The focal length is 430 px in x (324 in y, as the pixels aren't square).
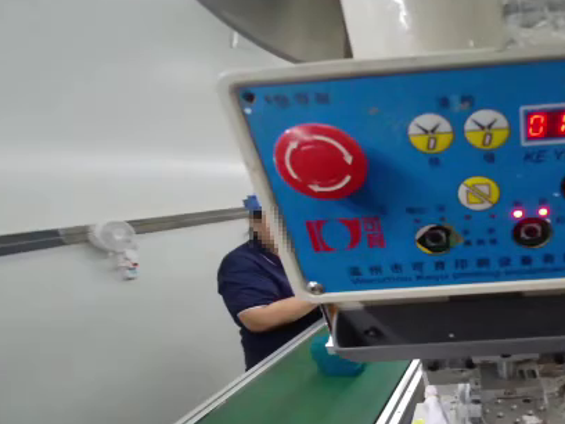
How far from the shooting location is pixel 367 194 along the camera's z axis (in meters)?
0.233

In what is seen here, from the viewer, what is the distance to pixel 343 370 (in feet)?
3.169

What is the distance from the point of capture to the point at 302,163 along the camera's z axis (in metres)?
0.216

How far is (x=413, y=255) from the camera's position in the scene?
23.0 cm

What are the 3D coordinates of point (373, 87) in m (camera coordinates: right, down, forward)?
(0.040, -0.070, 0.222)

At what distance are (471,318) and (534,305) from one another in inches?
1.81

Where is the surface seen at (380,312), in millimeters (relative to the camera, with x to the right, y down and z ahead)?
(57, 86, 297)

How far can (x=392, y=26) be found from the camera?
0.922 feet

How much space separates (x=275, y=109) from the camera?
0.240m

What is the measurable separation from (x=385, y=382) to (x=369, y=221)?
0.819 metres

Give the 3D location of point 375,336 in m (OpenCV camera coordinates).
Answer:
(0.053, 0.108, 0.295)

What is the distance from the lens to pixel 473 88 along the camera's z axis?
0.675ft

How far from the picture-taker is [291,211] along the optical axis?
24.9cm

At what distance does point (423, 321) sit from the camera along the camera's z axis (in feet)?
0.937
